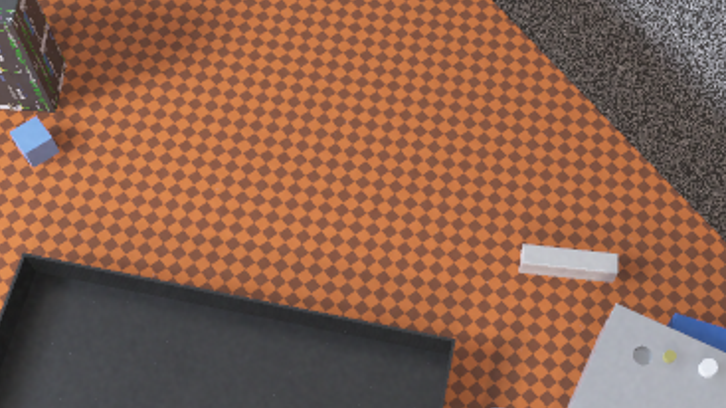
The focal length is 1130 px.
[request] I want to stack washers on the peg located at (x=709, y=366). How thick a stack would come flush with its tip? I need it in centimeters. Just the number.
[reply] 1
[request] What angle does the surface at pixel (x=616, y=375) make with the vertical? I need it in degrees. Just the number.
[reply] 90
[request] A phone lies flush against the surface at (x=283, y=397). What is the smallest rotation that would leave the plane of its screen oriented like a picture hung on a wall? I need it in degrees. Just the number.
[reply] 90
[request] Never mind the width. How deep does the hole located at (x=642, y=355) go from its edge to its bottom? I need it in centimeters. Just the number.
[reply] 1
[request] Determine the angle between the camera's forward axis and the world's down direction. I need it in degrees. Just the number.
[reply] 26
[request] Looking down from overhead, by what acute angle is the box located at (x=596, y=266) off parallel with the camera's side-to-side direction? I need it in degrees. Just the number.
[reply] 7
